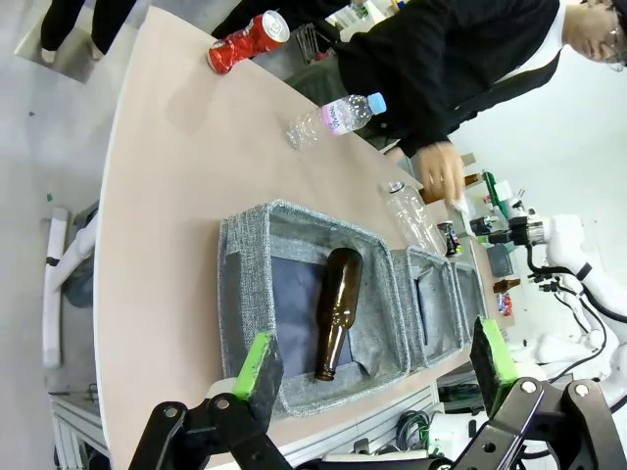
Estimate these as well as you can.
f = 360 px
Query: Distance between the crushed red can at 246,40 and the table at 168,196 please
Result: approx. 25.1 cm
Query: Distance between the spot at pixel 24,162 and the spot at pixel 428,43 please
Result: approx. 118.6 cm
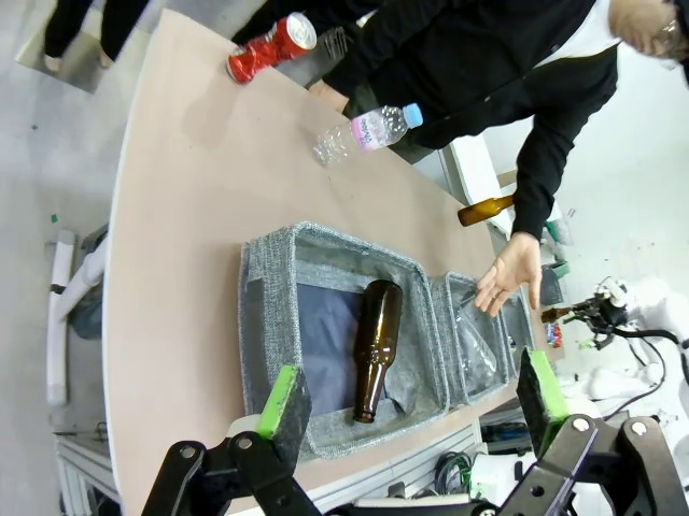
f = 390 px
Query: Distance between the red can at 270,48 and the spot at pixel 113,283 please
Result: approx. 34.5 cm
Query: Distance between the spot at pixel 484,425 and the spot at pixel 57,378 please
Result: approx. 208.2 cm
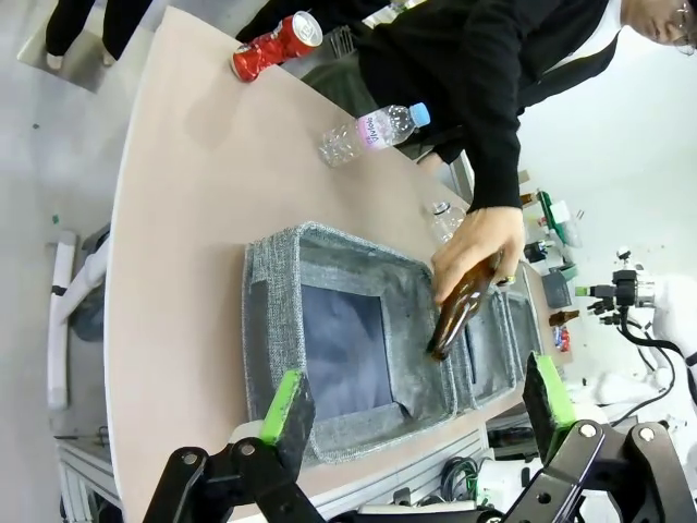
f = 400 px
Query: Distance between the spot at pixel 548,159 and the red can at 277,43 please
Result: approx. 316.0 cm
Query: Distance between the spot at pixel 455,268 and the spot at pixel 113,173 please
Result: approx. 113.4 cm
